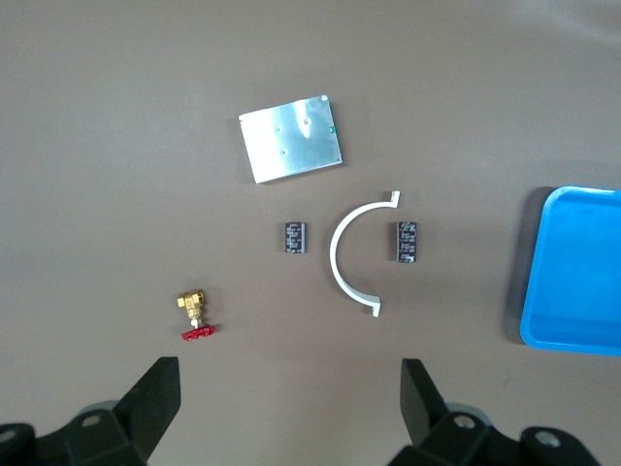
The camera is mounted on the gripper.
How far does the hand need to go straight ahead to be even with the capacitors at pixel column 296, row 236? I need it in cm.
41.2 centimetres ahead.
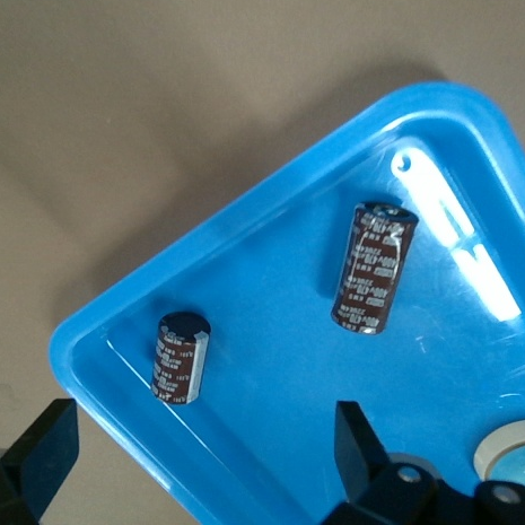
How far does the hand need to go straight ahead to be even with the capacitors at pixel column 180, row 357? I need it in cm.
7.2 centimetres ahead.
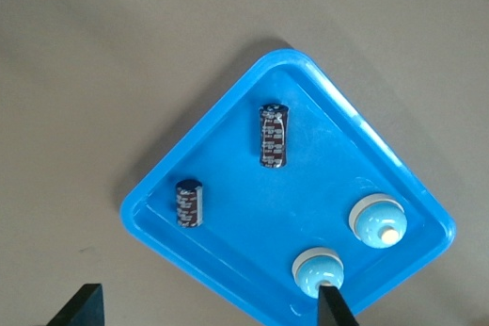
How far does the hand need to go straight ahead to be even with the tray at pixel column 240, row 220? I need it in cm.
27.3 centimetres ahead.
